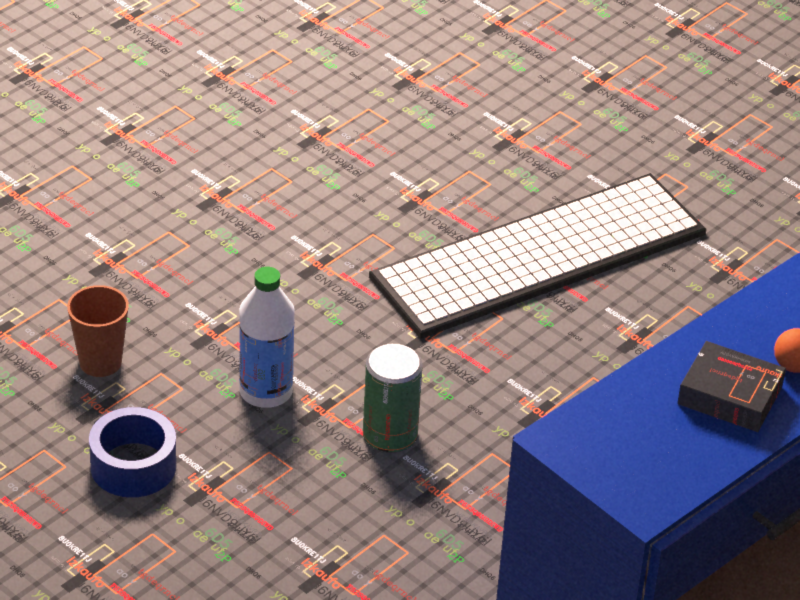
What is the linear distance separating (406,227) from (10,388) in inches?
22.76

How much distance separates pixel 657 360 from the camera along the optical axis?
2.71m

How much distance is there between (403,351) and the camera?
302.5cm

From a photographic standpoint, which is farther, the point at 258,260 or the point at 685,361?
the point at 258,260

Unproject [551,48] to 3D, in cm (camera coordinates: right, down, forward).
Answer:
(21.6, -35.8, 368.4)

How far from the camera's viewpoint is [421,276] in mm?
3283

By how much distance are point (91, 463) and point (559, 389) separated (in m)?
0.58

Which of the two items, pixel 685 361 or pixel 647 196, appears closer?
pixel 685 361

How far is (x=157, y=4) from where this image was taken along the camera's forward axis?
372.2cm

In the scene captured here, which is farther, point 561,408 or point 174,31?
point 174,31

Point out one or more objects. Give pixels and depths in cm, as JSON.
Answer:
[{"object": "keyboard", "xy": [535, 255], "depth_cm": 332.3}]

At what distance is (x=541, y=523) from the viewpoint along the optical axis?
2.64 meters

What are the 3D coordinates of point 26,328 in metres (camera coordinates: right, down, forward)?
(-0.462, 0.035, 3.205)

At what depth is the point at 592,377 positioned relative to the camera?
125.32 inches

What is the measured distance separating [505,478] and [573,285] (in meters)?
0.36

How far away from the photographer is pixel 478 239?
131.54 inches

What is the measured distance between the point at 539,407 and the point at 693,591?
1.445 ft

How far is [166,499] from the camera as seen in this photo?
3000 millimetres
